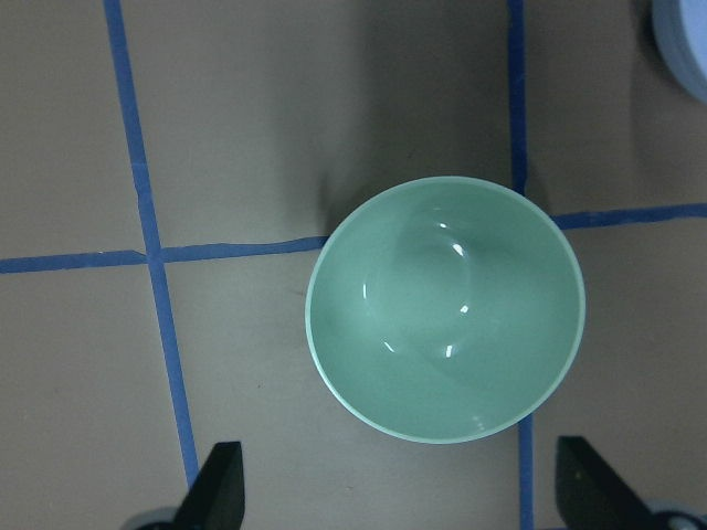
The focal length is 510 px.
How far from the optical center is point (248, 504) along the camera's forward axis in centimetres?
37.8

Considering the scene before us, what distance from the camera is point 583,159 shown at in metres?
0.324

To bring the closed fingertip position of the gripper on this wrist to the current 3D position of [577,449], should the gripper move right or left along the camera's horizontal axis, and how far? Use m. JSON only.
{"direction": "right", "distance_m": 0.045}

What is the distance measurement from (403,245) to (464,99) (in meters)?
0.097

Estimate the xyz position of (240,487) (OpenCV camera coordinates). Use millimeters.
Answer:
(-32, 61, 142)

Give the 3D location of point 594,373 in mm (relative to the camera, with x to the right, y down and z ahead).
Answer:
(167, 75, 359)

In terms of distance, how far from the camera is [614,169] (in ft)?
1.070

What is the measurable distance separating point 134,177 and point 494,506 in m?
0.343

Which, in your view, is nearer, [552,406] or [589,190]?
[589,190]

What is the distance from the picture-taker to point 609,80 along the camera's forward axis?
313mm

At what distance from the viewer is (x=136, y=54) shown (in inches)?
12.06

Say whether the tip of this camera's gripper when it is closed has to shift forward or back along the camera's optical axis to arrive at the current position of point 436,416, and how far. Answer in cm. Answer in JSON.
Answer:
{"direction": "forward", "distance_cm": 14.2}

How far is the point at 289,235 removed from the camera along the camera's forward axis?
0.334m

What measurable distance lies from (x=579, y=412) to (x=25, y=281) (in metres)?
0.389

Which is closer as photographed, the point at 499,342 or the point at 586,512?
the point at 586,512

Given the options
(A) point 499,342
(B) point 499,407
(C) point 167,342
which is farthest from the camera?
(C) point 167,342

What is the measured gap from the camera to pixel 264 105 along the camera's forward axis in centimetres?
31.5

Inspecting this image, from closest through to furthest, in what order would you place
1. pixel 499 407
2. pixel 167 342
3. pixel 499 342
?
pixel 499 407
pixel 499 342
pixel 167 342

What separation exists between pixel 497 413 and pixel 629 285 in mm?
134

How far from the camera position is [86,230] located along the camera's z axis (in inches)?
12.95

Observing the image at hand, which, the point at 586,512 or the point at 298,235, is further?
the point at 298,235

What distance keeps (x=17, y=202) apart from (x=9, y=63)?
0.275 feet

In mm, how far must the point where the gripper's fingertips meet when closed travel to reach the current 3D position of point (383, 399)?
143

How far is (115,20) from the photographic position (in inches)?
11.88

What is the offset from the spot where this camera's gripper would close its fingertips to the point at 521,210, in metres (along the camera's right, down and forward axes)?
(0.073, -0.087, 0.104)

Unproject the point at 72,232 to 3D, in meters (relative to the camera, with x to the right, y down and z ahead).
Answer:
(-0.183, -0.022, 0.329)

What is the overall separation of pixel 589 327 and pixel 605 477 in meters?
0.253
